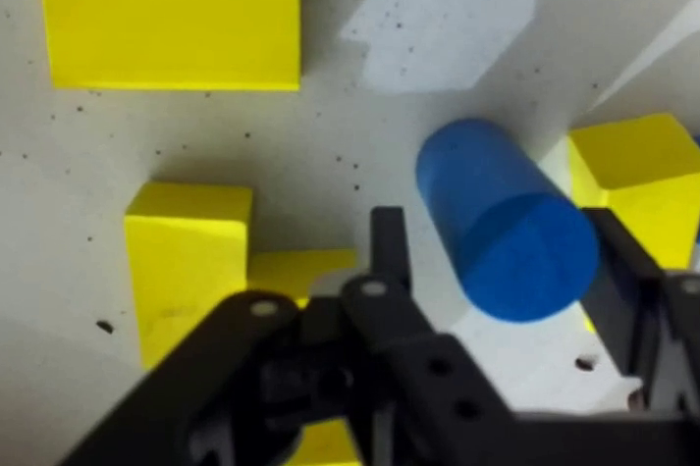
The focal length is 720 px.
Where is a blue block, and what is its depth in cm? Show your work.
Pixel: (516, 232)
Edge pixels: (453, 266), (546, 178)
Apparent span = sqrt((546 - 453)**2 + (266 - 178)**2) = 128 px
Actual span ~ 2.8 cm
Distance from the camera = focal length * actual span / apparent span = 720 * 2.8 / 128 = 15.7 cm
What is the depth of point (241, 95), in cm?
19.1
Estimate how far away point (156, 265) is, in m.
0.184
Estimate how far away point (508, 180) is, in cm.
15.5
